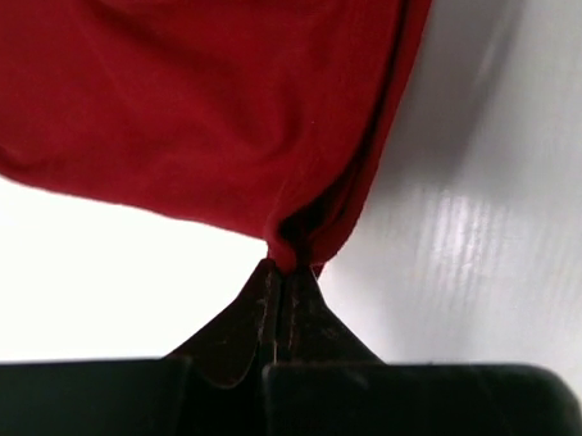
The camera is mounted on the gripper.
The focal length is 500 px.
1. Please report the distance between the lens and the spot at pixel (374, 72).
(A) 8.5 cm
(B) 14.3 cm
B
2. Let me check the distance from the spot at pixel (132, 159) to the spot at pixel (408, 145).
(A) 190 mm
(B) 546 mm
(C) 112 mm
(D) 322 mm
C
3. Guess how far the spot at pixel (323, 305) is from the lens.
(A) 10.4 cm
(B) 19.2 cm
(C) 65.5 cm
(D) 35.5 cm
A
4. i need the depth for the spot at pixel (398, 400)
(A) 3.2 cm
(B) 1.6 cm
A
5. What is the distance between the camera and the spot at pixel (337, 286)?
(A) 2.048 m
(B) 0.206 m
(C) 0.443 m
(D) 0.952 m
B
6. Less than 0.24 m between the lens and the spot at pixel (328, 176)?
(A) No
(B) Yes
B
